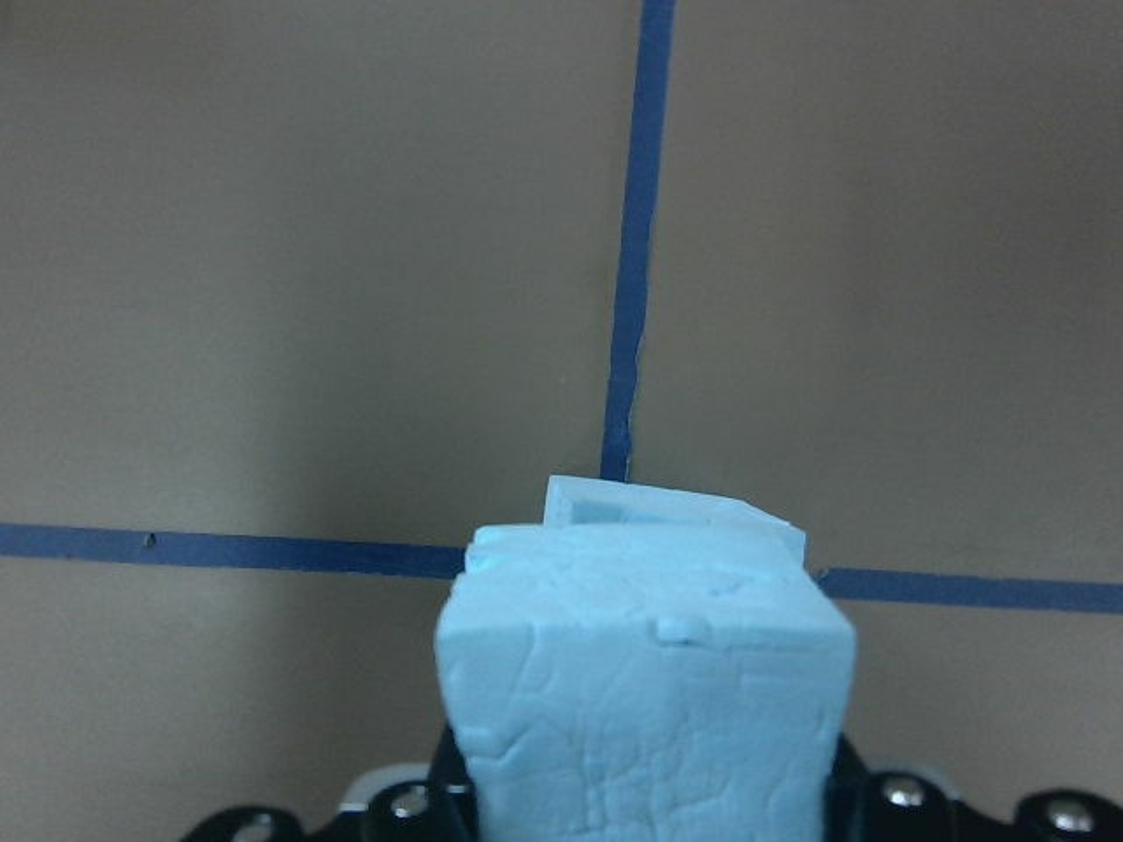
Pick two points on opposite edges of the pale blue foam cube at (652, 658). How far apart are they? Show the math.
Real size ≈ 6.1 cm
Edges: (437, 658), (855, 658)
Size in the image = 855 - 437 = 418 px
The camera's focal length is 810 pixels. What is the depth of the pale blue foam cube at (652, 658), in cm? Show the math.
Depth = focal length · real size / size in the image = 810 · 6.1 / 418 = 11.8 cm
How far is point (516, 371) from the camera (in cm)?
24.9
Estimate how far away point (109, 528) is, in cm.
24.4
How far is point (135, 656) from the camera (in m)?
0.247
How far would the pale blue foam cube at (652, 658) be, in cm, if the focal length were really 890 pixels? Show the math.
Depth = focal length · real size / size in the image = 890 · 6.1 / 418 = 13.0 cm
